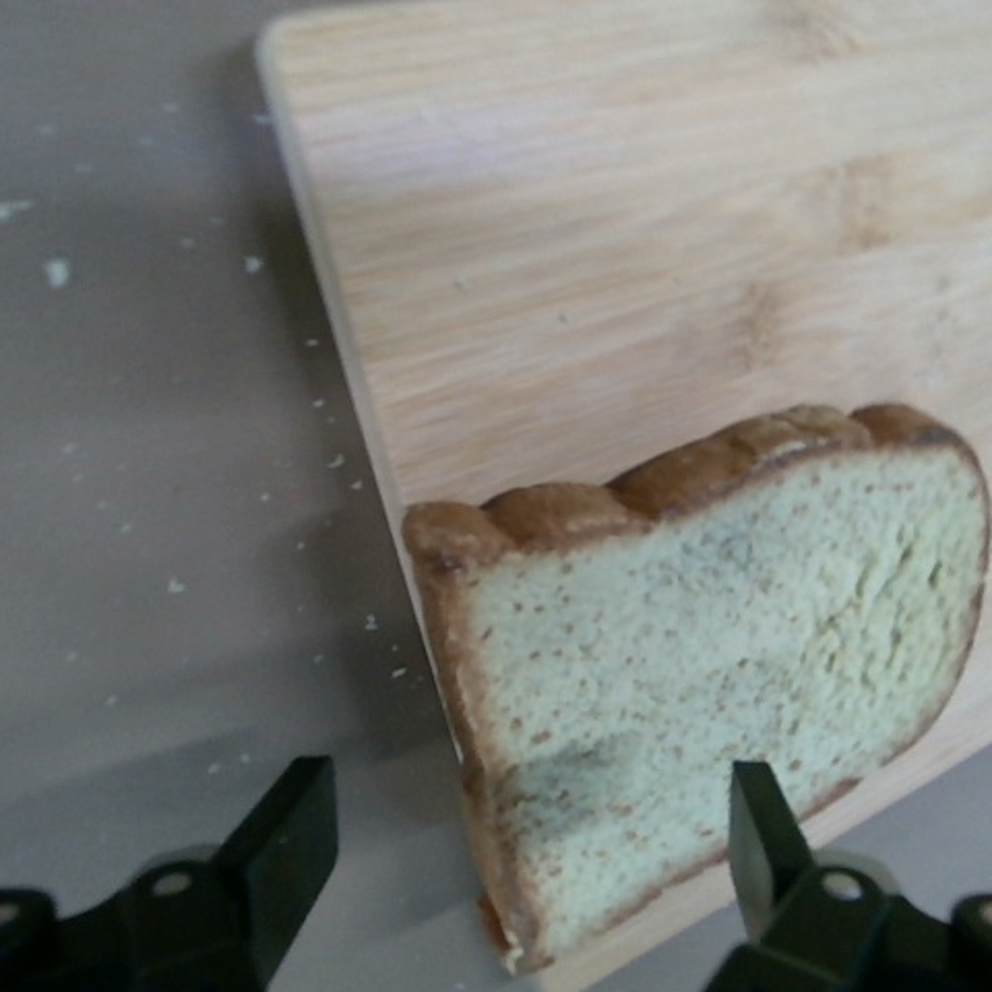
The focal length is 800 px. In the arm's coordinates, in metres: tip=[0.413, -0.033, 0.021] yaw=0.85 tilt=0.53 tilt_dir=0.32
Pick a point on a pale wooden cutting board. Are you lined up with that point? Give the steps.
Pale wooden cutting board: pixel (755, 246)
Where the gripper would land: (539, 790)
Error right in the image ≈ 0.056 m
Error up in the image ≈ 0.103 m
Image right, in the arm's axes = (cos(yaw), sin(yaw)) = (cos(0.85), sin(0.85)) = (0.660, 0.751)
Image up, in the arm's axes = (-sin(yaw), cos(yaw)) = (-0.751, 0.660)
Move = error right · image right + error up · image up = 0.056 · (0.660, 0.751) + 0.103 · (-0.751, 0.660) = (-0.040, 0.110) m
Target = tip + move = (0.413, -0.033) + (-0.040, 0.110) = (0.373, 0.077) m
Length of the move = √((-0.040)² + 0.110²) = 0.117 m
Lined up (within 0.02 m)? 0.117 ≥ 0.02, so no
